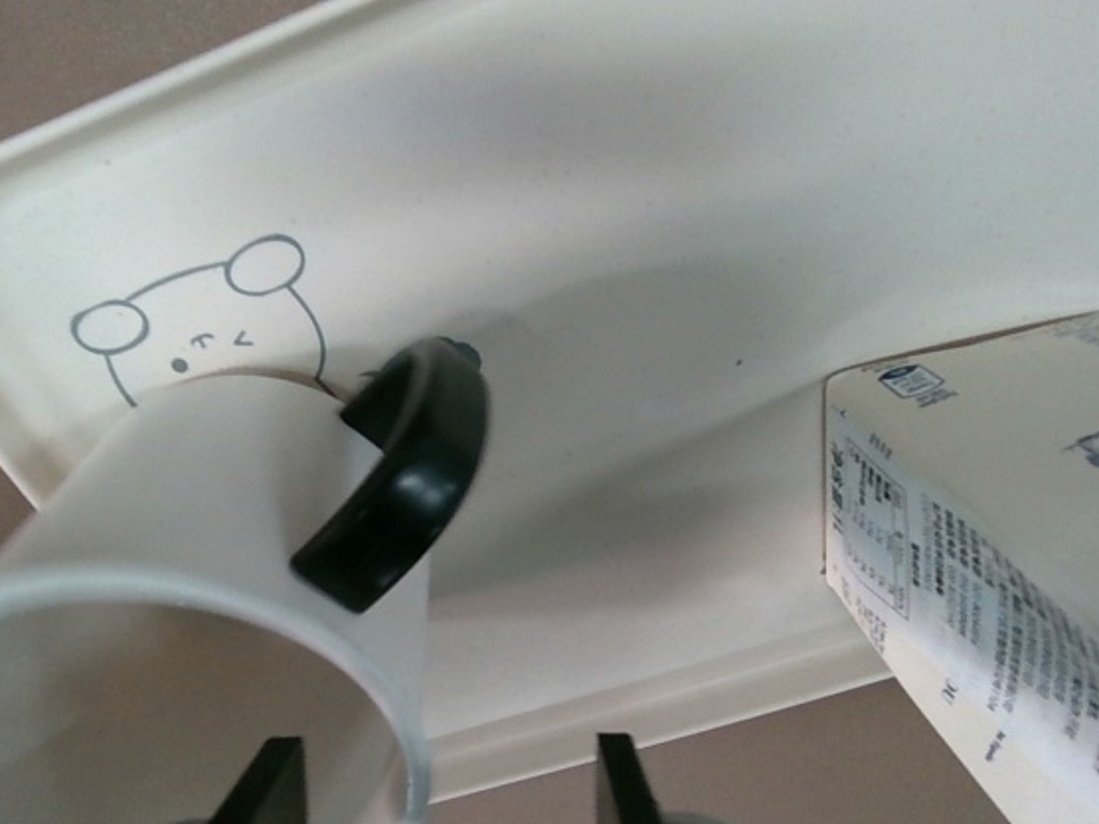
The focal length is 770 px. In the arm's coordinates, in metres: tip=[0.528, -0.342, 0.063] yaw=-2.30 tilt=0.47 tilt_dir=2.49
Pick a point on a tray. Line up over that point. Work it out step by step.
Tray: at (676, 212)
Spot straight below the gripper: (454, 569)
Offset right in the image ~ 0.055 m
Offset up in the image ~ 0.099 m
Image right, in the arm's axes = (cos(yaw), sin(yaw)) = (cos(-2.30), sin(-2.30)) = (-0.666, -0.746)
Image up, in the arm's axes = (-sin(yaw), cos(yaw)) = (0.746, -0.666)
Move = offset right * image right + offset up * image up = 0.055 * (-0.666, -0.746) + 0.099 * (0.746, -0.666) = (0.037, -0.107) m
Goal = tip + move = (0.528, -0.342) + (0.037, -0.107) = (0.565, -0.449) m
Distance to move = sqrt(0.037**2 + (-0.107)**2) = 0.113 m
Lined up before the move (within 0.02 m)? 0.113 >= 0.02, so no
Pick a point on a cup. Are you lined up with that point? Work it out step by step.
Cup: at (214, 591)
Spot straight below the gripper: (454, 569)
Offset right in the image ~ -0.032 m
Offset up in the image ~ 0.067 m (measured parallel to the ground, though from here the point appears below the landing spot)
Image right, in the arm's axes = (cos(yaw), sin(yaw)) = (cos(-2.30), sin(-2.30)) = (-0.666, -0.746)
Image up, in the arm's axes = (-sin(yaw), cos(yaw)) = (0.746, -0.666)
Move = offset right * image right + offset up * image up = -0.032 * (-0.666, -0.746) + 0.067 * (0.746, -0.666) = (0.071, -0.021) m
Goal = tip + move = (0.528, -0.342) + (0.071, -0.021) = (0.599, -0.363) m
Distance to move = sqrt(0.071**2 + (-0.021)**2) = 0.074 m
Lined up (within 0.02 m)? 0.074 >= 0.02, so no
